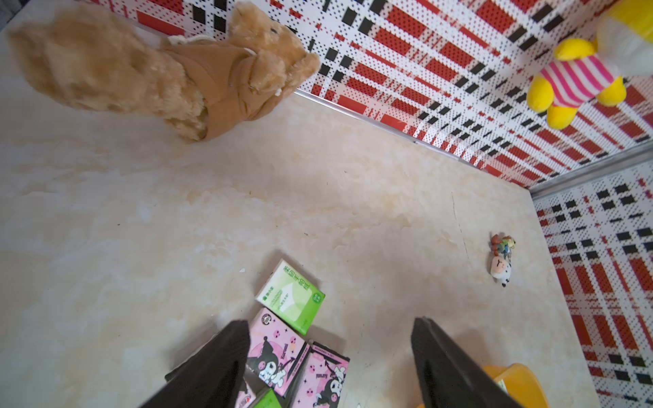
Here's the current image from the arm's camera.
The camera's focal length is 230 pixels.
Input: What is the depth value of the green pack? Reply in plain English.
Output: The depth of the green pack is 28.2cm.
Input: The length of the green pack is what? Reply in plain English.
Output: In real life, the green pack is about 7.2cm long.
